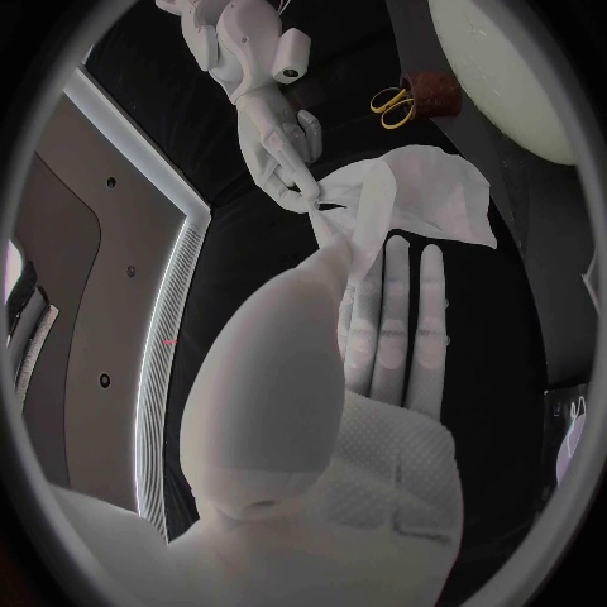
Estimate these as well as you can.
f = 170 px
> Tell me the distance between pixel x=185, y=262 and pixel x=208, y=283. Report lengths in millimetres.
about 374 mm
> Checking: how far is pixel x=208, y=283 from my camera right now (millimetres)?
about 1058 mm
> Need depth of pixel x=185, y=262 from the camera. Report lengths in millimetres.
about 1183 mm
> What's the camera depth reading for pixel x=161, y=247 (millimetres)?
about 1009 mm
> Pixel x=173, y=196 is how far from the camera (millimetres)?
about 1053 mm
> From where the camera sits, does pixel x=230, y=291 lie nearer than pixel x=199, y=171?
yes
